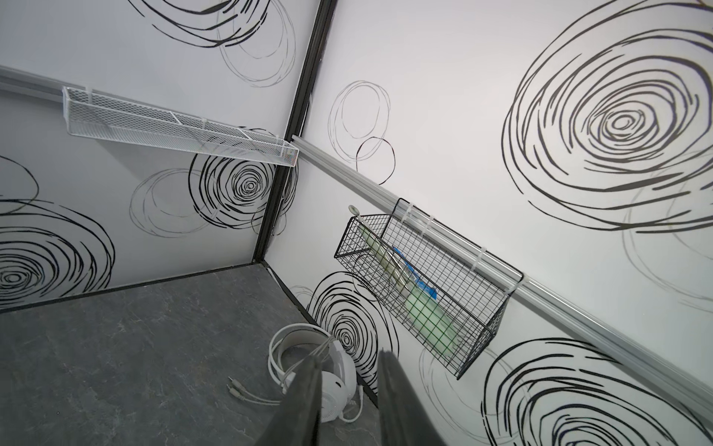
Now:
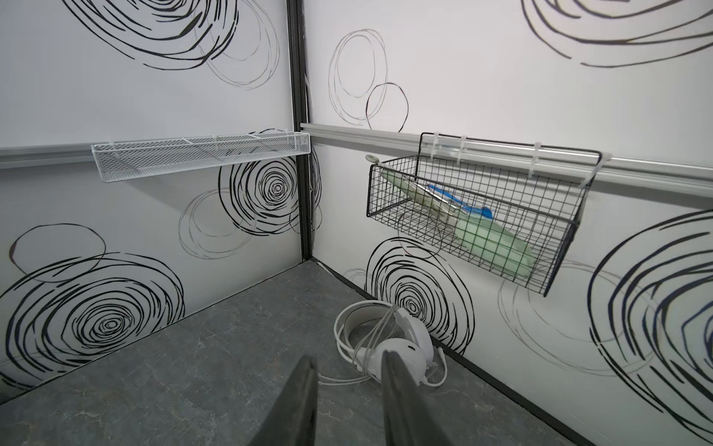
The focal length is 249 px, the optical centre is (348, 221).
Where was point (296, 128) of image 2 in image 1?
[287, 138]
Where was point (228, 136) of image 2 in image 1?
[218, 124]
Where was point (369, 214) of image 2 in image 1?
[336, 256]
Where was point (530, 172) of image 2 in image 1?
[473, 267]
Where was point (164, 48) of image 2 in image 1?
[180, 18]
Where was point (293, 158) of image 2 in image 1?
[275, 165]
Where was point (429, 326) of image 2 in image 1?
[357, 361]
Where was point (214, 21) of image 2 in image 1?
[240, 13]
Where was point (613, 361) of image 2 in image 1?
[491, 431]
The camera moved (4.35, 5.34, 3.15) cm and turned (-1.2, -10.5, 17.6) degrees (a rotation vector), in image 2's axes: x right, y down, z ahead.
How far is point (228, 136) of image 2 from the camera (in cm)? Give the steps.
In image 1: (218, 124)
Lens distortion: small
Corrected for the turn = (218, 124) rotated by (1.2, 10.5, -17.6) degrees = (249, 160)
Shift in y = 160 - 136 = 24 px
Pixels from centre = 160 - 221 = -61 px
Depth = (focal length * move down - pixels from centre * move ahead) / shift = (249 * 5.34 - (-61) * 3.15) / 24 = (1329.66 - (-192.15)) / 24 = 1521.81 / 24 = 63.4 cm
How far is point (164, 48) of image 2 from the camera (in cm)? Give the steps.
In image 1: (180, 18)
Lens distortion: small, but non-square pixels can throw off triangulation
Depth: about 52.0 cm
